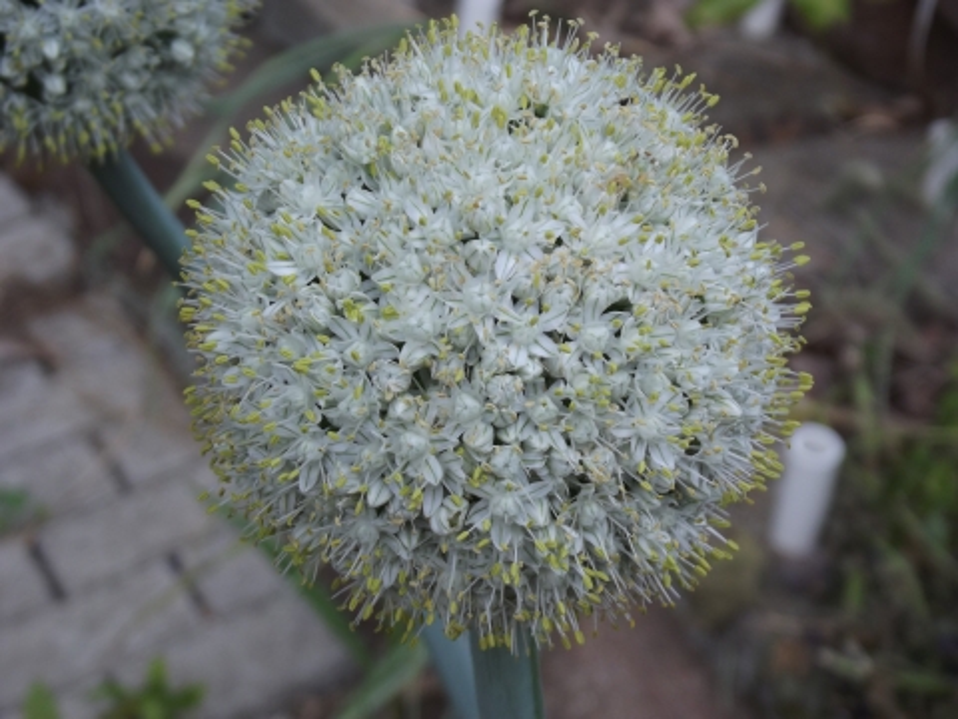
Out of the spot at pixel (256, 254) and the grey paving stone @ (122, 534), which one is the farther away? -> grey paving stone @ (122, 534)
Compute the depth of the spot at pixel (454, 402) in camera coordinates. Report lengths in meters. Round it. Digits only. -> 0.80
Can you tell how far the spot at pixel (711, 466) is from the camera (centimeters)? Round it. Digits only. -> 84
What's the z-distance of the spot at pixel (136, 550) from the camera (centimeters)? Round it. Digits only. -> 159
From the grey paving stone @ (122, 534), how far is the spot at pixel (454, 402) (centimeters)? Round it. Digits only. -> 90
